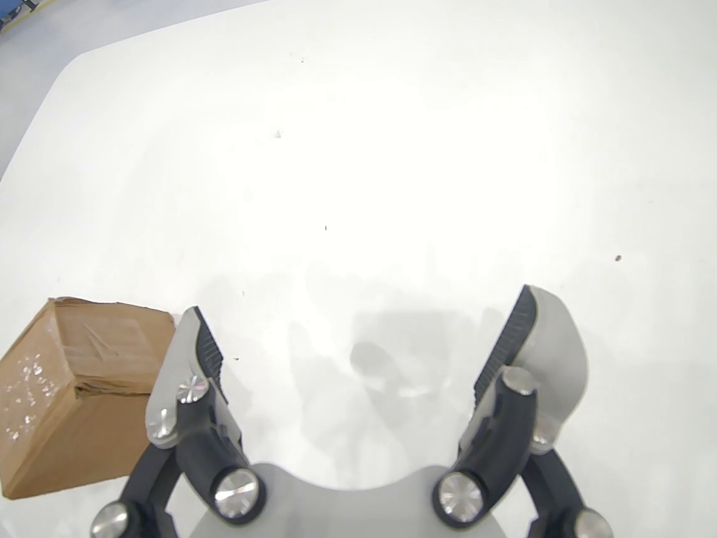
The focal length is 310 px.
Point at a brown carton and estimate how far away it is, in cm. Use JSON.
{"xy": [67, 393], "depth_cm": 13.9}
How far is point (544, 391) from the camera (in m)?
0.070
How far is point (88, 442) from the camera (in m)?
0.159
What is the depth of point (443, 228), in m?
0.191
